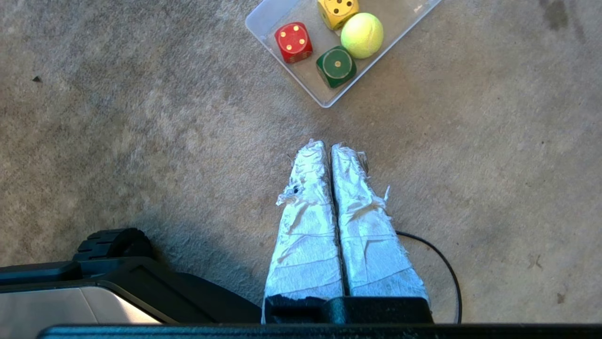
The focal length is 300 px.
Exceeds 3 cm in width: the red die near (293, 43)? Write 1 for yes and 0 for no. 1
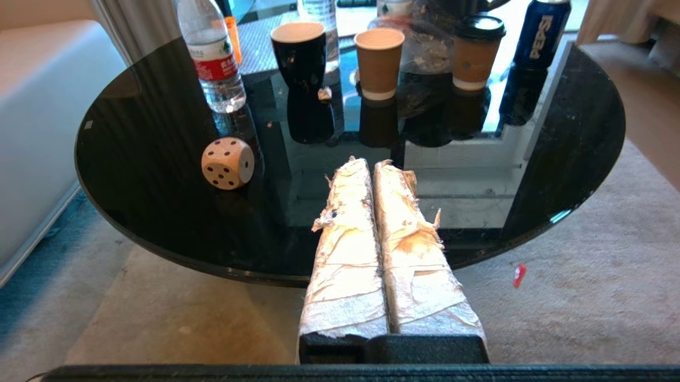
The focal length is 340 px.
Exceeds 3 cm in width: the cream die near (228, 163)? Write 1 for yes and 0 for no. 1
